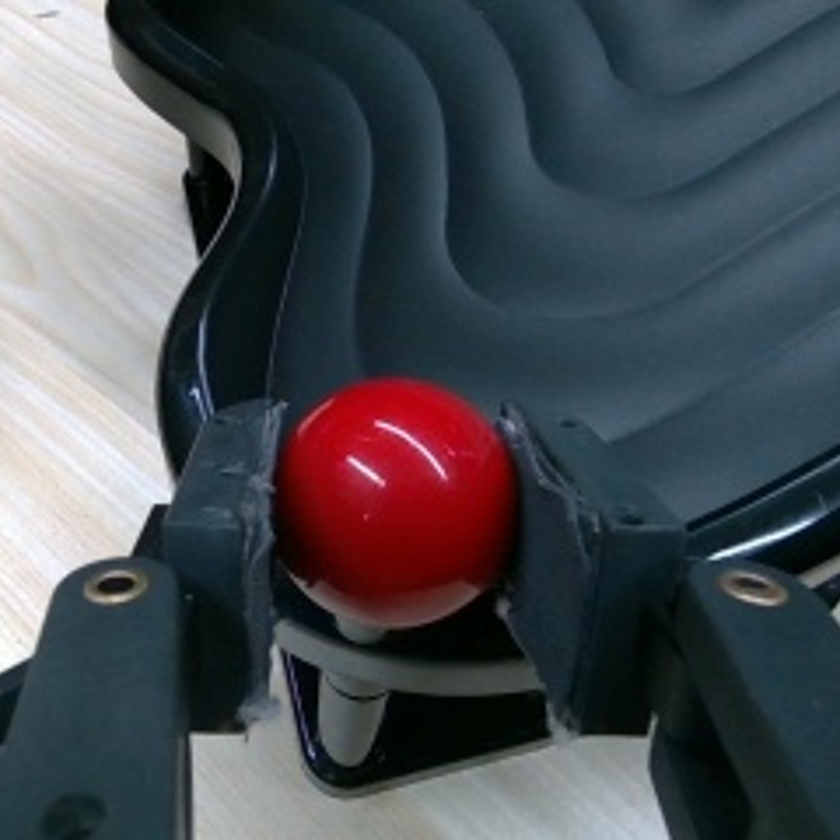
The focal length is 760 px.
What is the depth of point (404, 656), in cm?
11.5
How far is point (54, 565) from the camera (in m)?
0.240
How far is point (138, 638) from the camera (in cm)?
6.4
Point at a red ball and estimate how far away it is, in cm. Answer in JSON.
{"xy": [397, 498], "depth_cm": 8.7}
